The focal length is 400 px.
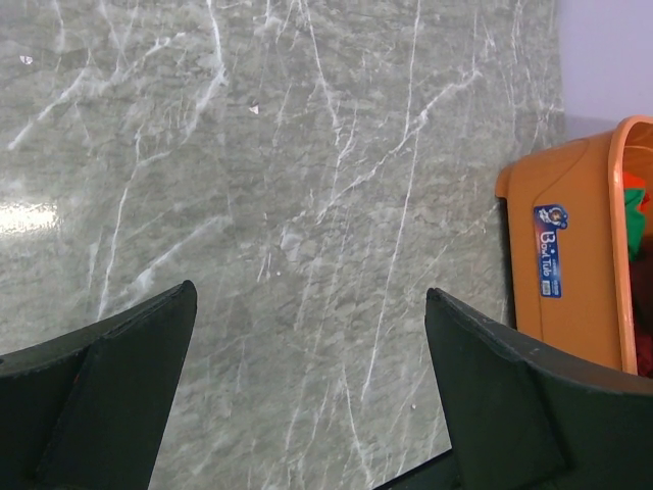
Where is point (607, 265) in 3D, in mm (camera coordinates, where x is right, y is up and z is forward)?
(320, -21, 447)

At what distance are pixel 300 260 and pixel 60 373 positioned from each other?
331 millimetres

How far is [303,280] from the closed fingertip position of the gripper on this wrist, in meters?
0.257

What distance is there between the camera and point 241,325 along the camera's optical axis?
0.368 m

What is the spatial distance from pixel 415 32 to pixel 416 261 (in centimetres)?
29.3

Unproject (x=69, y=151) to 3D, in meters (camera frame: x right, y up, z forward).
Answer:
(-0.193, 0.073, 0.299)

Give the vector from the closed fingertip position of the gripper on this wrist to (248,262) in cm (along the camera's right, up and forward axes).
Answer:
(-6.6, 0.3, 22.4)

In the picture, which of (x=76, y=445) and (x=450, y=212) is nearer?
(x=76, y=445)

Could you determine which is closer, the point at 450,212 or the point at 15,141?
the point at 15,141

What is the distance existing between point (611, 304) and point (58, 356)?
0.531m

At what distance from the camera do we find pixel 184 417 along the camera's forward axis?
0.338 metres

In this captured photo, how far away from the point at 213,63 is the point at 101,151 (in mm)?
129

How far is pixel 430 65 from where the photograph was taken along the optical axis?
519 millimetres

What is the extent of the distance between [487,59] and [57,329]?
628 mm

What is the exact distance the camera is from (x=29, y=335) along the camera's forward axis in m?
0.281

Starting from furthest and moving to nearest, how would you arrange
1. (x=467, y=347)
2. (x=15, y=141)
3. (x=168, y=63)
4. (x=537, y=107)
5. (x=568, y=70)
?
(x=568, y=70) > (x=537, y=107) > (x=168, y=63) > (x=15, y=141) > (x=467, y=347)

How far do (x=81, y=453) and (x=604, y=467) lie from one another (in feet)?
0.310

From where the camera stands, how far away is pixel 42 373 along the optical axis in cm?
7.0

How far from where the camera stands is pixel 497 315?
0.580 m

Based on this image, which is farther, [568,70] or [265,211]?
[568,70]

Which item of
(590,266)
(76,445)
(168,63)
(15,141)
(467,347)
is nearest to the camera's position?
(76,445)

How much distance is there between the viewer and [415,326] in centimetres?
48.8

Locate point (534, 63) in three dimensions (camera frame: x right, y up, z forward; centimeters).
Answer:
(34.8, 30.6, 65.8)

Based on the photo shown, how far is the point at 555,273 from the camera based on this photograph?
0.507 metres

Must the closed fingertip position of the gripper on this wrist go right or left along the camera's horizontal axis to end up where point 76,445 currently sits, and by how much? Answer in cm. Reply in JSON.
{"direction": "left", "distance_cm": 4.4}

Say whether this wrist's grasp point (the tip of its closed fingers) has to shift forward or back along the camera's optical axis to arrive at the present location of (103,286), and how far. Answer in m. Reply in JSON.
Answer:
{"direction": "forward", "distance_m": 0.159}

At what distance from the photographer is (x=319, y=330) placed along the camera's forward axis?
414 mm
